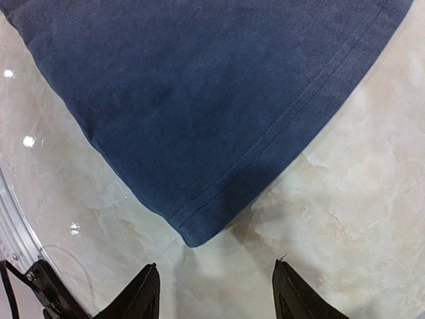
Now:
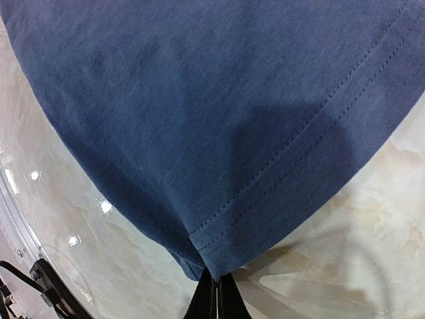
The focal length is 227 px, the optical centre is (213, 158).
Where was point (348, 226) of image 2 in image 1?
[284, 213]
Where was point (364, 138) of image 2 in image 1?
[290, 159]
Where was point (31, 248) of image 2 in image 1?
[29, 251]
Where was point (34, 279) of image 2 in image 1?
[31, 279]
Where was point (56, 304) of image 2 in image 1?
[51, 303]
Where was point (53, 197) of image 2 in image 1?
[66, 201]
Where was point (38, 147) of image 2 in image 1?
[56, 160]
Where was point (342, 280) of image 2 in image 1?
[286, 252]
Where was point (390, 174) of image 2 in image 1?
[308, 180]
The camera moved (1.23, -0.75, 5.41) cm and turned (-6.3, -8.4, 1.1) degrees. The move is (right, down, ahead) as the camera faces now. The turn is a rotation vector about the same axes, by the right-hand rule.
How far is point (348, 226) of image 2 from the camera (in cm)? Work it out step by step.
Same point in image 1: (284, 213)
Lens distortion: too large to triangulate
Depth ≈ 7.2 cm
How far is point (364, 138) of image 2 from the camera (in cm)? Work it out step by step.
Same point in image 1: (290, 159)
Lens distortion: too large to triangulate
Depth ≈ 6.5 cm
